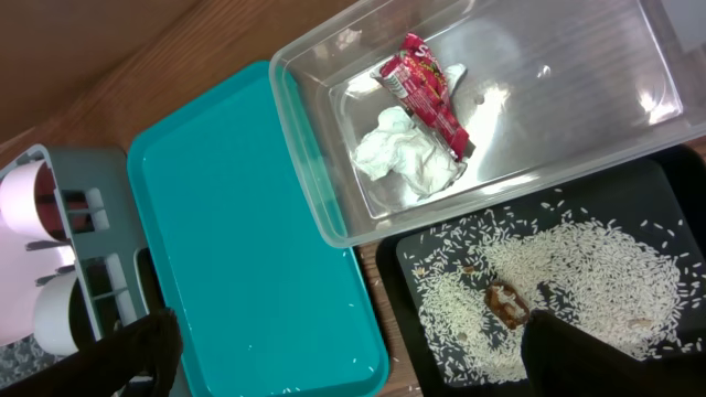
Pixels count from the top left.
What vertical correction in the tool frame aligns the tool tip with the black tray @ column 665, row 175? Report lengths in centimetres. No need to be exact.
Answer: down by 4
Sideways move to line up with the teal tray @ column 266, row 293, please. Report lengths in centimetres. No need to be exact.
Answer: left by 11
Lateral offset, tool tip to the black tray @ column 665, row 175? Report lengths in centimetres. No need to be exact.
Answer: right by 26
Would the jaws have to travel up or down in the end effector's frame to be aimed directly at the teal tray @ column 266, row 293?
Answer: down
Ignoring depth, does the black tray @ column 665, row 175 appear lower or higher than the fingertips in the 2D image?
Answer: higher
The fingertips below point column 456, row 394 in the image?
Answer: no
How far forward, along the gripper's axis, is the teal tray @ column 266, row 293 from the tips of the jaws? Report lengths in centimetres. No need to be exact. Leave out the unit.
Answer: 29
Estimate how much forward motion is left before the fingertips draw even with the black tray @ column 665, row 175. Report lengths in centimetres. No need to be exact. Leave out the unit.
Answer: 21
